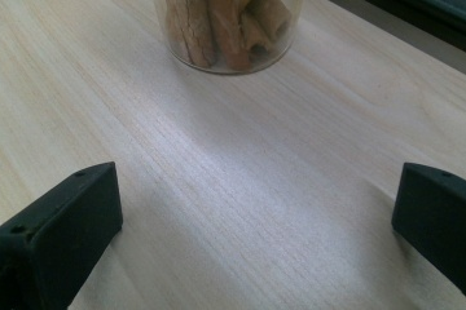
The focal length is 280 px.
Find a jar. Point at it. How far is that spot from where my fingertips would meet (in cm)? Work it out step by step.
Where the fingertips would meet: pixel (253, 171), depth: about 11.2 cm
Jar: pixel (228, 35), depth: about 11.0 cm
Ahead = object depth - fingertip depth = 11.0 - 11.2 = -0.2 cm
Right of the fingertips: about -1.0 cm
Down from the fingertips: about -5.3 cm
Straight-line distance = sqrt(ahead^2 + right^2 + down^2) = sqrt((-0.2)^2 + (-1.0)^2 + (-5.3)^2) = 5.4 cm
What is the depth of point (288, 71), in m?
0.127
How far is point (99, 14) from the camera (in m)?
0.145
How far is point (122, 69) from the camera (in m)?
0.128
